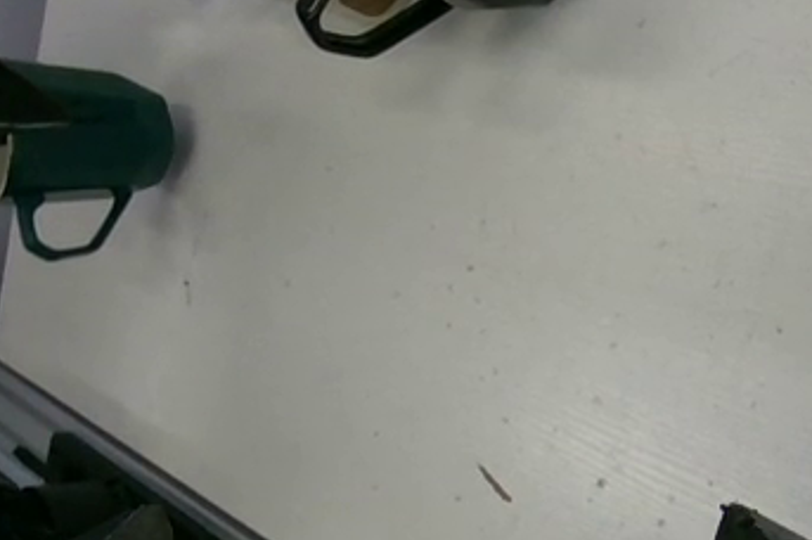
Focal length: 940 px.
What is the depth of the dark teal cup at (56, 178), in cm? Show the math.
True size ≈ 11.4 cm
Opposite edges: (24, 242), (110, 73)
Apparent size = √((110 - 24)² + (242 - 73)²) = 190 px
Depth = focal length × true size / apparent size = 940 × 11.4 / 190 = 56.4 cm
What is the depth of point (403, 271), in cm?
48.4
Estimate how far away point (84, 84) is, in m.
0.540
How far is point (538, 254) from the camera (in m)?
0.430
